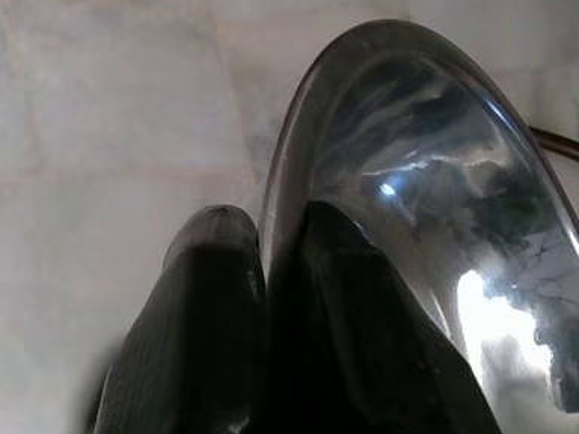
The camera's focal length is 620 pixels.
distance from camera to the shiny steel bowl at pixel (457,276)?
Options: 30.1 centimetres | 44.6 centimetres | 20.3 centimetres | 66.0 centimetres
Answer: 20.3 centimetres
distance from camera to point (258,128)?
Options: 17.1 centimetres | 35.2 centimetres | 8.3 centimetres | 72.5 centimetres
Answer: 72.5 centimetres
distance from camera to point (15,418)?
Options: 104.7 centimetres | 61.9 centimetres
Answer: 61.9 centimetres
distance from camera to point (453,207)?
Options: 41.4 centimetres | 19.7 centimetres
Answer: 19.7 centimetres
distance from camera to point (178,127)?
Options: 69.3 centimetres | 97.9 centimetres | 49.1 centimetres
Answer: 69.3 centimetres
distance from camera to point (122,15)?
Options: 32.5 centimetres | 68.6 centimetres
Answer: 68.6 centimetres
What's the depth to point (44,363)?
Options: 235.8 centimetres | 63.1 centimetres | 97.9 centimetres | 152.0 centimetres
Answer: 63.1 centimetres
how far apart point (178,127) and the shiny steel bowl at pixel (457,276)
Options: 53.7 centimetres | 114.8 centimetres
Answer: 53.7 centimetres
